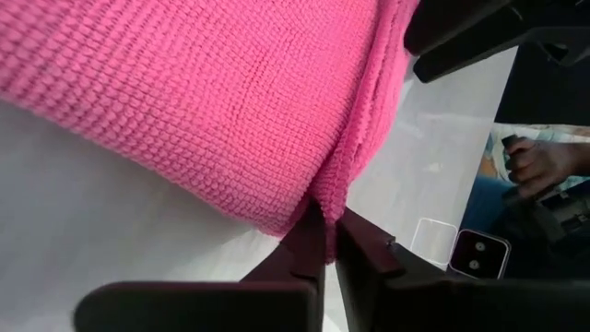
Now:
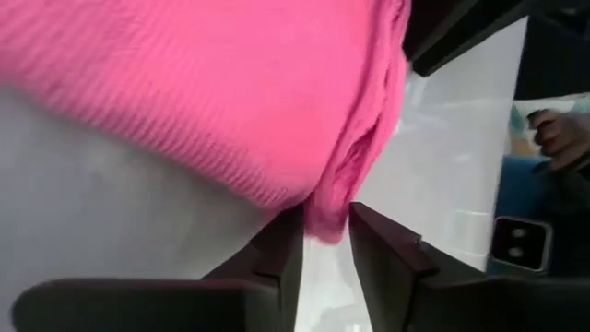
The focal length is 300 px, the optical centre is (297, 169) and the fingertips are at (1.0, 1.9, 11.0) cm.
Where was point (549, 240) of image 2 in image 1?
[507, 256]
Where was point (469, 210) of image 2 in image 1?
[438, 221]
